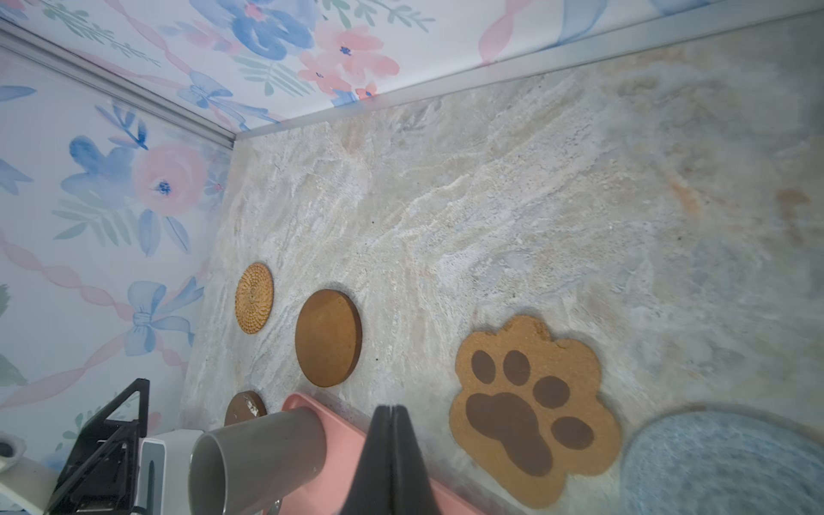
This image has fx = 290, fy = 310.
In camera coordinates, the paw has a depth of twenty-two centimetres.
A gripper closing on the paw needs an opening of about twelve centimetres.
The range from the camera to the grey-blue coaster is sixteen centimetres.
